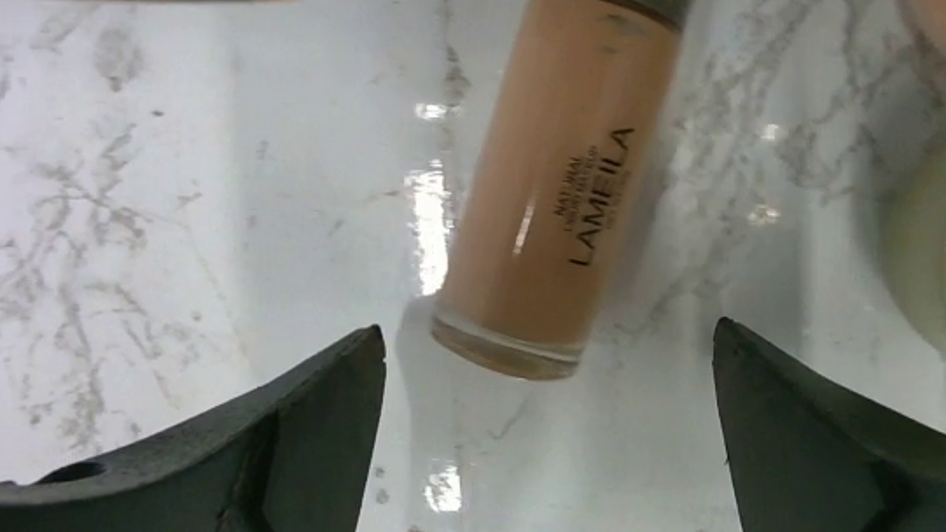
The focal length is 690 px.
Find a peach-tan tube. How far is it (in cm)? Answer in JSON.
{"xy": [541, 230], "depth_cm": 12.5}
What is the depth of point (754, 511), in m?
0.122
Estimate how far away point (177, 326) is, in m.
0.169
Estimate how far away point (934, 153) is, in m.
0.140
